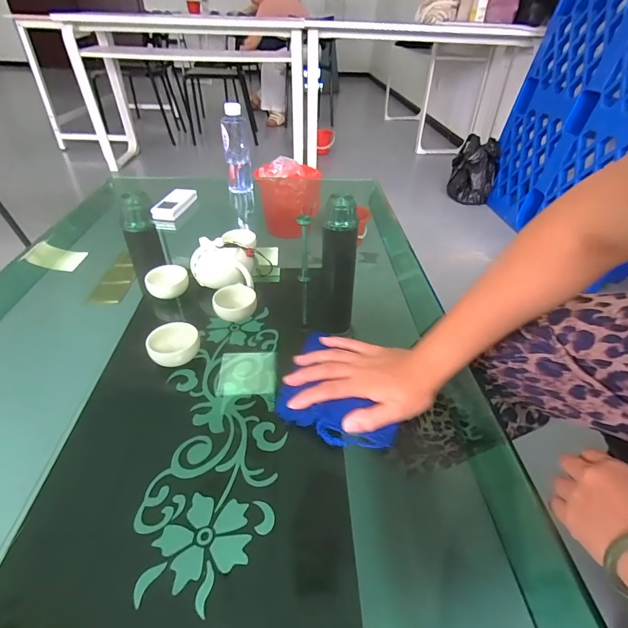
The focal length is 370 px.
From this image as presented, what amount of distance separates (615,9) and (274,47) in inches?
68.40

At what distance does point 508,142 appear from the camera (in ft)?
6.523

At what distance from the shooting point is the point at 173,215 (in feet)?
2.499

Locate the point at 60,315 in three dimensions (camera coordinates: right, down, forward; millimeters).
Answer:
(-752, 5, 1117)

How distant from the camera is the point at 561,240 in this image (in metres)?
0.299

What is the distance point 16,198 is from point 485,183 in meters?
2.386

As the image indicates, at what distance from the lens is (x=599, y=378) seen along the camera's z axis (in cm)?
40.3

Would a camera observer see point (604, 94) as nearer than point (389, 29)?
Yes

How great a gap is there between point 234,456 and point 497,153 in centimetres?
215.3

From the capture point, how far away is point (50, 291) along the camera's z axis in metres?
1.162

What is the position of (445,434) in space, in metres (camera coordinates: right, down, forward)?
(0.225, 0.206, 0.639)

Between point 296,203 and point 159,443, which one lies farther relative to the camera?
point 296,203

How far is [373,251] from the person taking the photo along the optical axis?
157.0 cm

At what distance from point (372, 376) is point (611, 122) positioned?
1.614m

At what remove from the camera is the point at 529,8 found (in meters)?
1.943

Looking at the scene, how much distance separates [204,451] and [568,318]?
1.633 feet

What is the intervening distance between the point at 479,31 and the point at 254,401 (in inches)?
92.79

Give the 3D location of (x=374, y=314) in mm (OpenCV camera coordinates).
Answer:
(191, 2, 1165)

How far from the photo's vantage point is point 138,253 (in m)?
0.941

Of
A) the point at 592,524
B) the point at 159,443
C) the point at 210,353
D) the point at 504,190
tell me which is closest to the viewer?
the point at 592,524

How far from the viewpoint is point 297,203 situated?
150.7cm

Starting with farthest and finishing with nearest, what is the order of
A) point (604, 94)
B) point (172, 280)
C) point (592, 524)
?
point (604, 94) → point (172, 280) → point (592, 524)

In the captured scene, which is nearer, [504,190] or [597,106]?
[597,106]
